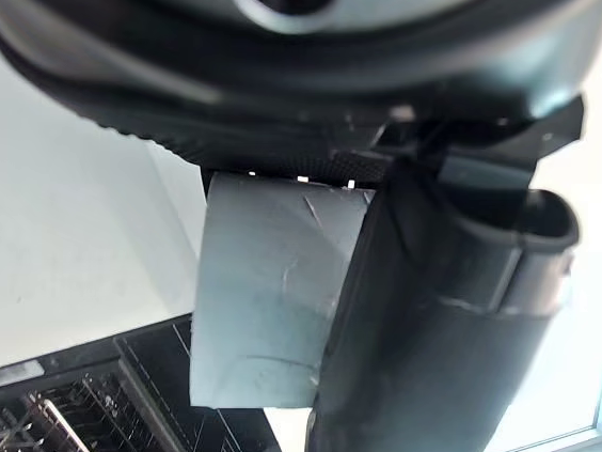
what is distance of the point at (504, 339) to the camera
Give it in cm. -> 4.7 centimeters.
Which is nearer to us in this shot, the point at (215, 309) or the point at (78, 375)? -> The point at (215, 309).
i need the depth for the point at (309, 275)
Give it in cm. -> 8.4 centimeters.
